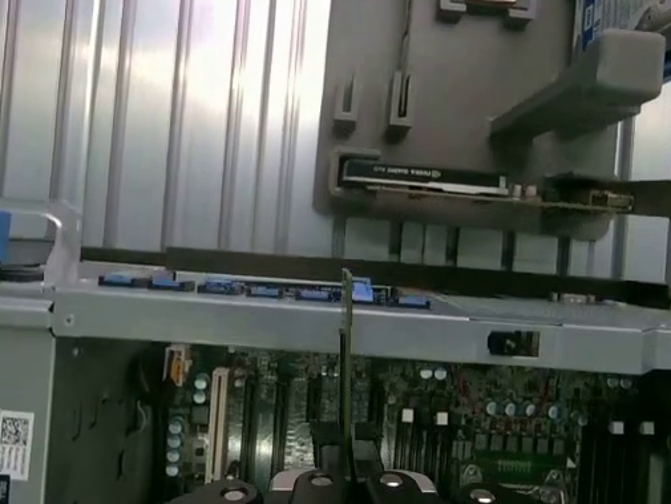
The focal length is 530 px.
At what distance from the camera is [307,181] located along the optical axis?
36.3cm

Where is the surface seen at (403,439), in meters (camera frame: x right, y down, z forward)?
(0.044, 0.123, 0.347)

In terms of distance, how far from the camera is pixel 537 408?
0.35 metres

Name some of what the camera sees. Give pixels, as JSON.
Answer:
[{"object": "ram", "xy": [348, 357]}]

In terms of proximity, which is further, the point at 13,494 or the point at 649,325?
the point at 649,325

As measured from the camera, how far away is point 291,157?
1.189ft

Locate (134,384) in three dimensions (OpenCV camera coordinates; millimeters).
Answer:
(-112, 74, 289)

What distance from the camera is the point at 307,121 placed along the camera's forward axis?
36.2 centimetres

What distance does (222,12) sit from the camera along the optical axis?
0.36 m

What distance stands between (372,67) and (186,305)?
233 millimetres

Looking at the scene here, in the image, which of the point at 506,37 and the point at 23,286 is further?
the point at 506,37

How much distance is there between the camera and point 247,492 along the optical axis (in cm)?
10.1

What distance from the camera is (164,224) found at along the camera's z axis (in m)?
0.36

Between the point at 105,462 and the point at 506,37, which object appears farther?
the point at 506,37

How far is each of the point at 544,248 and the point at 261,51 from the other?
0.24 metres

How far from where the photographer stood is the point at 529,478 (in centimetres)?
35.1

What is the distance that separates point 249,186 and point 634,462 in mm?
319

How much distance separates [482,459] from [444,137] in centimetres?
21.7
